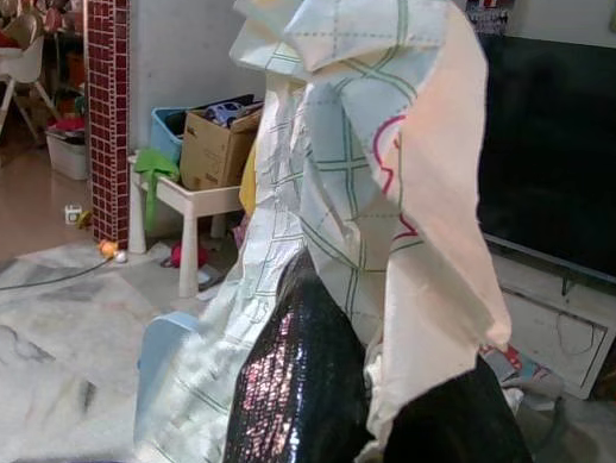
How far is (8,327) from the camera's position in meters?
1.388

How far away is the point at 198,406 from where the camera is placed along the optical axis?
104 mm

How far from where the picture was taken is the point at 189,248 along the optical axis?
62.78 inches

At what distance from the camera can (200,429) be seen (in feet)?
0.330

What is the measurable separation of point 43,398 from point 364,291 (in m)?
1.333

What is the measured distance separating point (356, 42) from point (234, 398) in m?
0.052

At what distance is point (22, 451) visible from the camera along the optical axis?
1031 millimetres

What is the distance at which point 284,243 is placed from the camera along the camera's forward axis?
0.128 m

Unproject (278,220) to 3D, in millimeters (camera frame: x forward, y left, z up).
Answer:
(135, 8, 3)

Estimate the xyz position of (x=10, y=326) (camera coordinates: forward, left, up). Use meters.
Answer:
(1.389, 0.862, -0.275)

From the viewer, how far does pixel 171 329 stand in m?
0.521

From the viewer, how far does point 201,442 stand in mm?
98

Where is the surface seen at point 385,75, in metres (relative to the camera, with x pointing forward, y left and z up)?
(0.067, -0.011, 0.022)

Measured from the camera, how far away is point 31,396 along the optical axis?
1164 millimetres

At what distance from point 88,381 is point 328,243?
4.422ft

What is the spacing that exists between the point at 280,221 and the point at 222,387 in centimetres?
4.8
